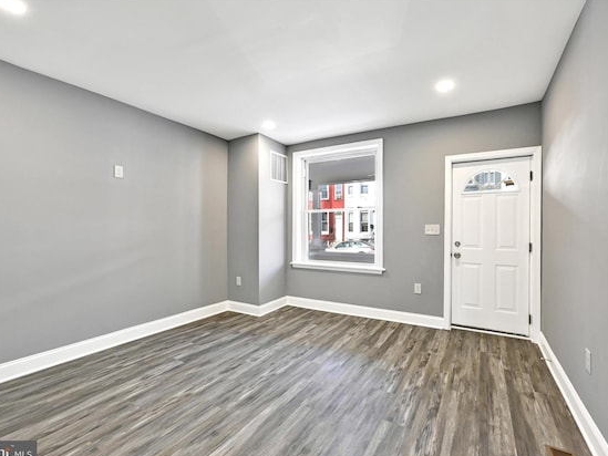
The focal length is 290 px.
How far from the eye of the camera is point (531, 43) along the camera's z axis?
205cm

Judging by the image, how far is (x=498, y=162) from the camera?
10.6 ft

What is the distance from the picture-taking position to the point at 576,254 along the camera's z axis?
73.0 inches

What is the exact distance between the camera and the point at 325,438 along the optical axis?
1659 millimetres

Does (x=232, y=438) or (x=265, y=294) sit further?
(x=265, y=294)

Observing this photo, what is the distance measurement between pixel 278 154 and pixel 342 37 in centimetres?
256

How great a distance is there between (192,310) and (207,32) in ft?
10.4

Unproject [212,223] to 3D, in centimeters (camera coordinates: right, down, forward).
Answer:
(-131, -7, 419)

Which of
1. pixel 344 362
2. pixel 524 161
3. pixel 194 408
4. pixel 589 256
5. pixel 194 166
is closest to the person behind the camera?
pixel 589 256

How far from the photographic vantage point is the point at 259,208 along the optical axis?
13.5ft

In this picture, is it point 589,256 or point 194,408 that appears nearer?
point 589,256

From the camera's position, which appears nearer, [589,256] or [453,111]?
[589,256]

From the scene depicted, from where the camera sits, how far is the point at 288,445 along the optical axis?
162 cm

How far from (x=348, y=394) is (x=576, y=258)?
71.9 inches

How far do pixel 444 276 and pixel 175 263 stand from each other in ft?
10.9

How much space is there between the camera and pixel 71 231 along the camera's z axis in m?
2.78

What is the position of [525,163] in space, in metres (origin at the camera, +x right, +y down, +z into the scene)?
(2.45, -0.72, 3.10)

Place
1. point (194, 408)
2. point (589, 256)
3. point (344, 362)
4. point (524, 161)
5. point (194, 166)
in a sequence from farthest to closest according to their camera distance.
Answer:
point (194, 166)
point (524, 161)
point (344, 362)
point (194, 408)
point (589, 256)

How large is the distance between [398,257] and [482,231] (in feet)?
3.35

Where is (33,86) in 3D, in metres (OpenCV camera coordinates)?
(-2.31, -1.21, 2.58)

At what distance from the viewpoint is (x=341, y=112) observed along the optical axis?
10.9 feet

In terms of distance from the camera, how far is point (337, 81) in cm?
265

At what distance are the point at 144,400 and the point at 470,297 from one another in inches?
134
